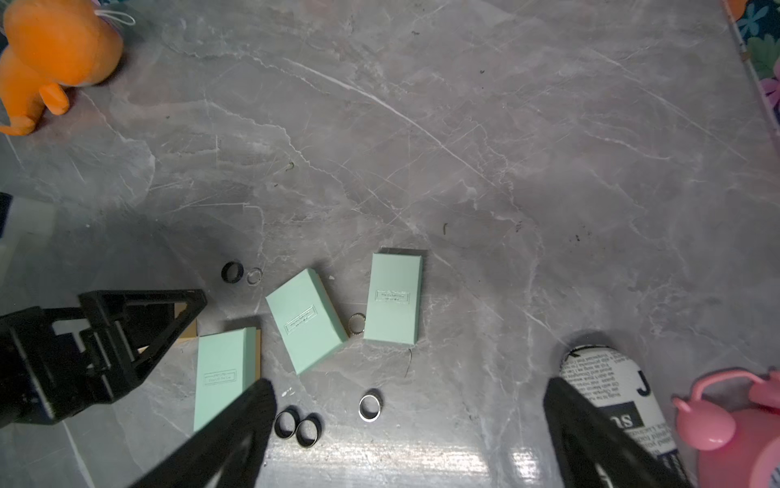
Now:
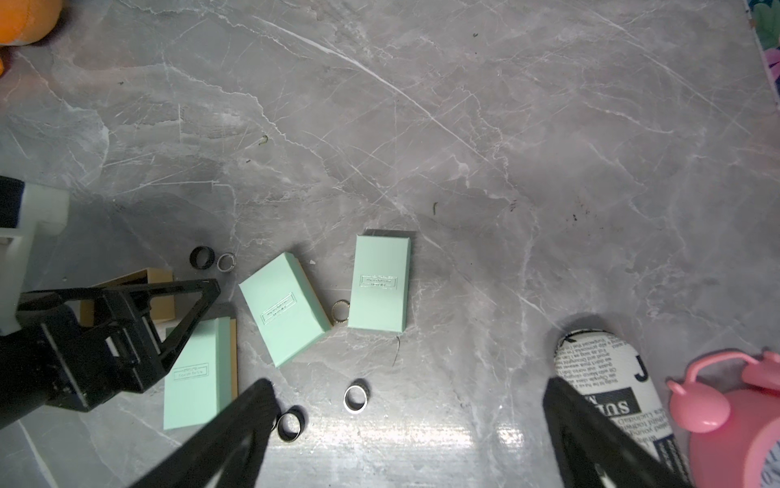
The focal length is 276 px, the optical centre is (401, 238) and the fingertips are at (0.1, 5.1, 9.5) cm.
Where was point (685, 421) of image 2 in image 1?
[691, 438]
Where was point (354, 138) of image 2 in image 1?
[371, 165]
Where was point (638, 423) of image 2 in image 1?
[641, 437]
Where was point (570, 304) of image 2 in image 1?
[575, 320]
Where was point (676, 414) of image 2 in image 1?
[682, 431]
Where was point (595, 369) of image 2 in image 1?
[598, 383]
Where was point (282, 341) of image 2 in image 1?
[303, 351]
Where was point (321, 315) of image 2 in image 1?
[339, 327]
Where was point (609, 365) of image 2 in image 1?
[612, 380]
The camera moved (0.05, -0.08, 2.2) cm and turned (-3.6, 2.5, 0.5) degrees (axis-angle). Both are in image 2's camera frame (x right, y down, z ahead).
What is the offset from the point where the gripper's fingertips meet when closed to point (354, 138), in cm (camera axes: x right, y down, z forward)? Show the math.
In image 1: (371, 165)
Lens distortion: small
Without the rotation = (371, 165) rotated by (3.6, -2.5, -0.5) degrees = (357, 146)
Disparity in y = 146 − 138 = 8 px, too small to triangulate
Estimated depth ≈ 29.9 cm
Right of the camera ≈ -5.1 cm
Down from the camera ≈ -10.1 cm
Offset = (right, down, depth) − fingertips = (-5.1, -10.1, 29.9) − (0.1, 5.1, 9.5) = (-5.2, -15.2, 20.4) cm
Between the fingers? no
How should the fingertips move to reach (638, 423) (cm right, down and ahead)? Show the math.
In image 1: (641, 437)
Lens distortion: small
Without the rotation = (641, 437) rotated by (3.6, -2.5, -0.5) degrees = (613, 404)
Disparity in x = 613 − 638 = -25 px
Pixels from centre = 613 − 401 = 212 px
Depth = (focal length × move right − pixels from centre × move ahead) / disparity = (276 × 0.05 − 212 × 2.2) / (-25) = (13.8 − 466.4) / (-25) = -452.6 / (-25) = 18.1 cm
Right of the camera ≈ 15.6 cm
Down from the camera ≈ 11.4 cm
Offset = (right, down, depth) − fingertips = (15.6, 11.4, 18.1) − (0.1, 5.1, 9.5) = (15.5, 6.3, 8.6) cm
Between the fingers? no
